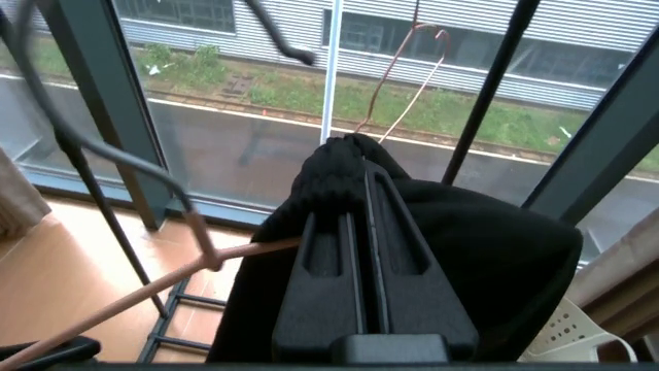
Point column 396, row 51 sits 35.9 inches from the camera.
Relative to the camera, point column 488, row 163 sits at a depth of 44.9 inches.
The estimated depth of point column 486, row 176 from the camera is 46.6 inches.
